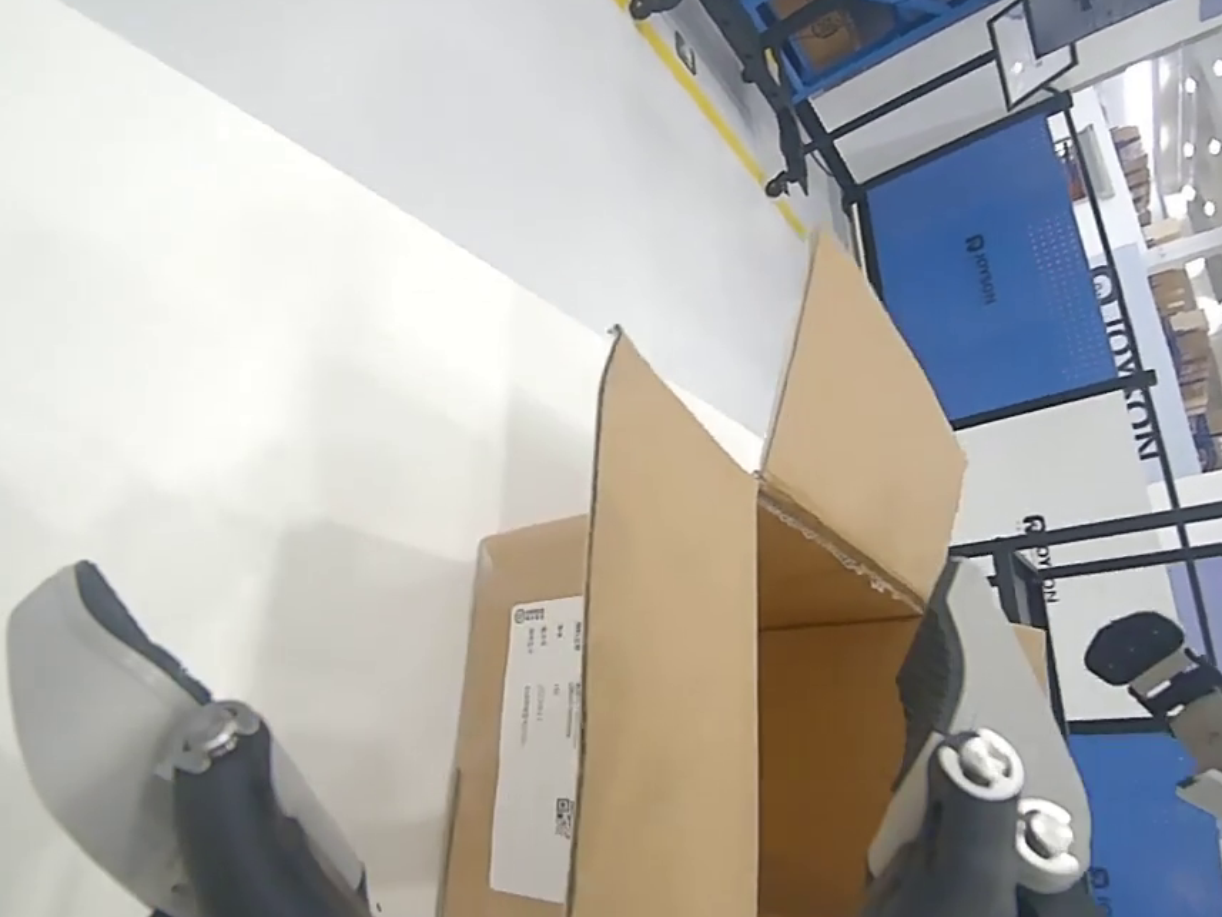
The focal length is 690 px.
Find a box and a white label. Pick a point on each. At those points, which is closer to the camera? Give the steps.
Box: at (679, 750), depth ≈ 18.0 cm
White label: at (539, 735), depth ≈ 30.3 cm
Compare the depths: 18.0 < 30.3
Answer: box
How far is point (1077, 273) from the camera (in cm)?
298.9
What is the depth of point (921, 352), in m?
3.350
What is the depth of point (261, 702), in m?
0.255
